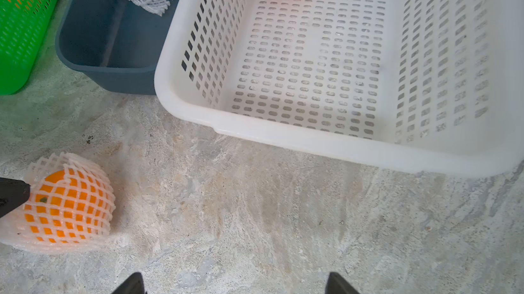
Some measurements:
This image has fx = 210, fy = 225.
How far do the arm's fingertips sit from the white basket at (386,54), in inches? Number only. 12.3
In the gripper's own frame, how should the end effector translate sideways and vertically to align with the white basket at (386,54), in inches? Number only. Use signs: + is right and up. (7.5, 3.1)
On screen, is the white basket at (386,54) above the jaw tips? yes
